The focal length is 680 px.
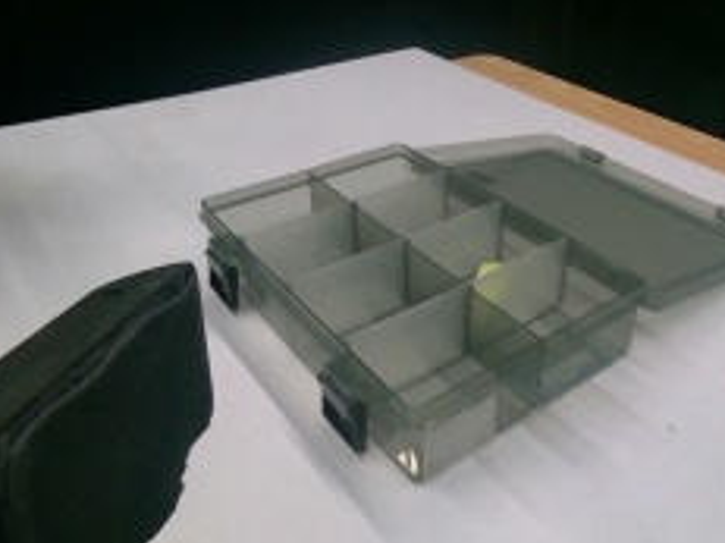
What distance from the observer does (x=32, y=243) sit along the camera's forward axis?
0.437 meters

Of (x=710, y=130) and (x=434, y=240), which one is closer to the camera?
(x=434, y=240)

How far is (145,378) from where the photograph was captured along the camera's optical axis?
80 millimetres

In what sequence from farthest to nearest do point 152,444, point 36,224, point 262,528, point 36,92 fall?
point 36,92 > point 36,224 > point 262,528 > point 152,444

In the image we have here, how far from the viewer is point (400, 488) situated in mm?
263

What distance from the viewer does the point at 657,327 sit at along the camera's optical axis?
0.326m

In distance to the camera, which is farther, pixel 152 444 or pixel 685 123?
pixel 685 123

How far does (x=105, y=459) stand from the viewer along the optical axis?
0.074m

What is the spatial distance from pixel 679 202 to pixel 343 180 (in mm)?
216

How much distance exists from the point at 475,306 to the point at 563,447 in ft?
0.228

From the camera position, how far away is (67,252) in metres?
0.426

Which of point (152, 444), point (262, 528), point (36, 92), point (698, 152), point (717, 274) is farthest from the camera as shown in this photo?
point (36, 92)

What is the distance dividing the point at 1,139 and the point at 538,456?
491mm

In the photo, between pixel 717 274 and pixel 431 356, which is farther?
pixel 717 274

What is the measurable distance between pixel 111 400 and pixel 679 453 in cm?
24.9

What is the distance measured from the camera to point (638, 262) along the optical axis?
0.368 m

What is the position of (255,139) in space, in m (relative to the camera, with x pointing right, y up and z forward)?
(-0.081, 0.104, 0.552)

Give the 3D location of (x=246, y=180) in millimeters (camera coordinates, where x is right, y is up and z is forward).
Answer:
(-78, 64, 492)

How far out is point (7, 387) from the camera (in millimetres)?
68

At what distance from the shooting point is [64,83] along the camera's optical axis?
0.972 m

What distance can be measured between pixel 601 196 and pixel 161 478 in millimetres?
397

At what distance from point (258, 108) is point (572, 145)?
276mm

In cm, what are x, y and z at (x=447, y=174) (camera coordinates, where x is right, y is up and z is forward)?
(5.0, 5.7, 39.4)
